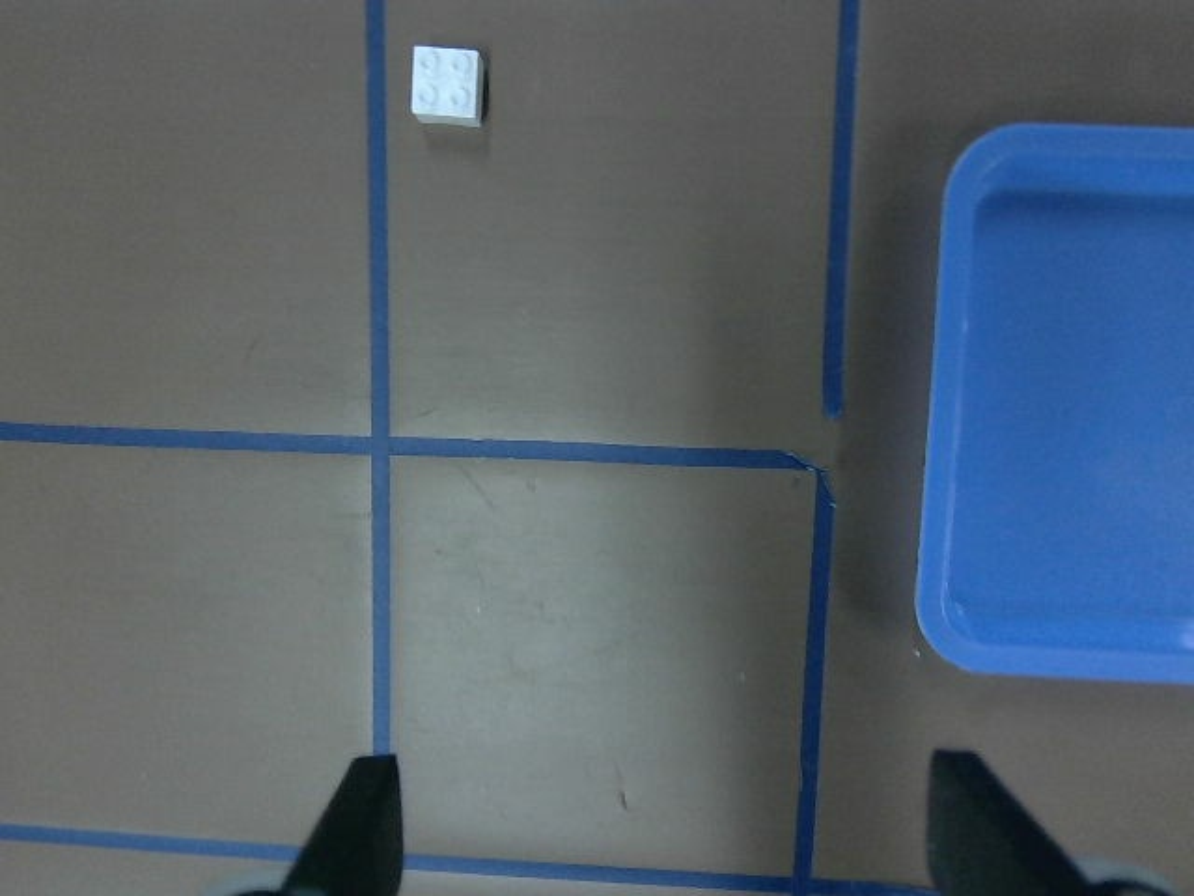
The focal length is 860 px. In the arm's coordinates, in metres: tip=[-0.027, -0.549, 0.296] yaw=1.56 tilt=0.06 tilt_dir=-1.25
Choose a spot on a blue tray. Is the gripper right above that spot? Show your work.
Blue tray: at (1058, 471)
Spot straight below the gripper: (655, 485)
Error right in the image ≈ 0.212 m
Error up in the image ≈ 0.007 m
Image right, in the arm's axes = (cos(yaw), sin(yaw)) = (cos(1.56), sin(1.56)) = (0.011, 1.000)
Image up, in the arm's axes = (-sin(yaw), cos(yaw)) = (-1.000, 0.011)
Move = error right * image right + error up * image up = 0.212 * (0.011, 1.000) + 0.007 * (-1.000, 0.011) = (-0.005, 0.212) m
Goal = tip + move = (-0.027, -0.549) + (-0.005, 0.212) = (-0.032, -0.337) m
Distance to move = sqrt((-0.005)^2 + 0.212^2) = 0.212 m
Lined up (within 0.02 m)? 0.212 >= 0.02, so no
